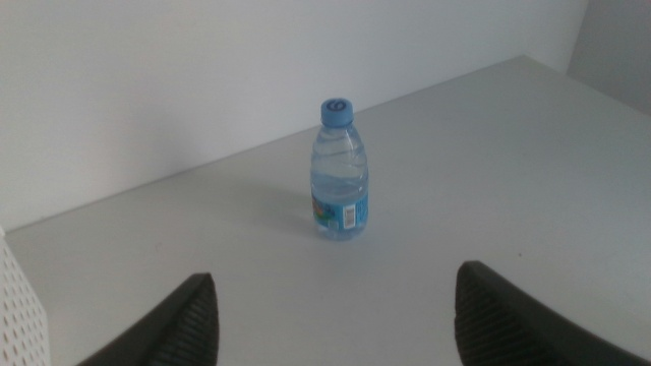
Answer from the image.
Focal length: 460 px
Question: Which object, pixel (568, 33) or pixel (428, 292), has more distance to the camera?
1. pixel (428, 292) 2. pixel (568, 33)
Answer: 2

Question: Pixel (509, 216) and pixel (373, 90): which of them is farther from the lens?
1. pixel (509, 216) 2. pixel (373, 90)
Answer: 2

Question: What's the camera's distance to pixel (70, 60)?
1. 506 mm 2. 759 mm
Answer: 1

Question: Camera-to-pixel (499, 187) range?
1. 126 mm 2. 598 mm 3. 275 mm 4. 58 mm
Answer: 2

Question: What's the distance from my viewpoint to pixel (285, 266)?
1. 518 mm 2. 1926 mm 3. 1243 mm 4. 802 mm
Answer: 1

